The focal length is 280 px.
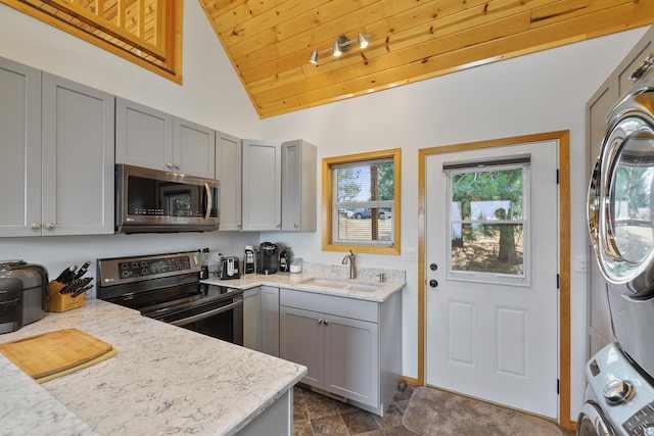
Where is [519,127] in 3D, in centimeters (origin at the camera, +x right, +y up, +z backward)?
(147, 69, -216)

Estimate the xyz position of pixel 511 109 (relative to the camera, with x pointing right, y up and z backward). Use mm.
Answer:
(1425, 837, -2188)

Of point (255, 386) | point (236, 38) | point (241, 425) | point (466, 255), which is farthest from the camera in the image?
point (236, 38)

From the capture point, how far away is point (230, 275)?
8.64 feet

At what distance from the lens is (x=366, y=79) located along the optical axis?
2.69m

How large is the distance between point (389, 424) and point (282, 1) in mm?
3540

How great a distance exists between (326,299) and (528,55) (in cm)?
242

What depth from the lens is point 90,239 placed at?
2018 millimetres

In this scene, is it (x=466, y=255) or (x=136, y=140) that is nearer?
(x=136, y=140)

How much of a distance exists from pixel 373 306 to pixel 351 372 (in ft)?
1.80

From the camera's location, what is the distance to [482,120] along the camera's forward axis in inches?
89.8

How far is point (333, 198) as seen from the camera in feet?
10.1

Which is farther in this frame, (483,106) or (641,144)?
(483,106)

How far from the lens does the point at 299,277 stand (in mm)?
2828

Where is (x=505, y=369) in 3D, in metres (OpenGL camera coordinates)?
(1.37, -1.16, -2.17)

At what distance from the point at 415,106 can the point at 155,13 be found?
2.49 meters

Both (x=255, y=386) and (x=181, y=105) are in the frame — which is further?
(x=181, y=105)

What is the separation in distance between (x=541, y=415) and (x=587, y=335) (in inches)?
26.9

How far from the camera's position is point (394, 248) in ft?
8.54

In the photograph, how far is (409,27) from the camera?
7.48ft

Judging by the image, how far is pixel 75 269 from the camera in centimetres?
179

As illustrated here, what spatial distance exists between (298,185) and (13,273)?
1999 mm

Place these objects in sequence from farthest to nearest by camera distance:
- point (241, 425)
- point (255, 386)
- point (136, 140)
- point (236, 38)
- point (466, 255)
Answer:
point (236, 38)
point (466, 255)
point (136, 140)
point (255, 386)
point (241, 425)
